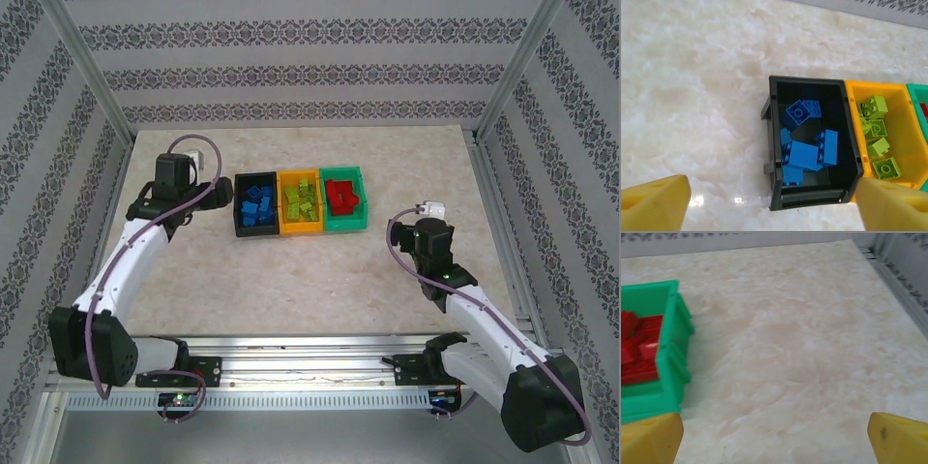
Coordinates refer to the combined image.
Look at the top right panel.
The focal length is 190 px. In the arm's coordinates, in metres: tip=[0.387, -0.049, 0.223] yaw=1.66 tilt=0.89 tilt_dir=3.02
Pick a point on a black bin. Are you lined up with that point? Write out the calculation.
Black bin: at (773, 145)
Spot straight below the gripper: (737, 194)
Error right in the picture ≈ 0.034 m
Error up in the picture ≈ 0.057 m
Picture right, in the arm's axes = (cos(yaw), sin(yaw)) = (cos(1.66), sin(1.66)) = (-0.089, 0.996)
Picture up, in the arm's axes = (-sin(yaw), cos(yaw)) = (-0.996, -0.089)
Move = error right × picture right + error up × picture up = 0.034 × (-0.089, 0.996) + 0.057 × (-0.996, -0.089) = (-0.060, 0.029) m
Goal = tip + move = (0.387, -0.049) + (-0.060, 0.029) = (0.327, -0.020) m
Distance to move = √((-0.060)² + 0.029²) = 0.067 m
Lined up (within 0.02 m)? 0.067 ≥ 0.02, so no
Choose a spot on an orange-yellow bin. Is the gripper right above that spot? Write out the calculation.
Orange-yellow bin: at (899, 92)
Spot straight below the gripper: (737, 194)
Error right in the picture ≈ 0.254 m
Error up in the picture ≈ 0.163 m
Picture right, in the arm's axes = (cos(yaw), sin(yaw)) = (cos(1.66), sin(1.66)) = (-0.089, 0.996)
Picture up, in the arm's axes = (-sin(yaw), cos(yaw)) = (-0.996, -0.089)
Move = error right × picture right + error up × picture up = 0.254 × (-0.089, 0.996) + 0.163 × (-0.996, -0.089) = (-0.185, 0.238) m
Goal = tip + move = (0.387, -0.049) + (-0.185, 0.238) = (0.202, 0.189) m
Distance to move = √((-0.185)² + 0.238²) = 0.301 m
Lined up (within 0.02 m)? 0.301 ≥ 0.02, so no
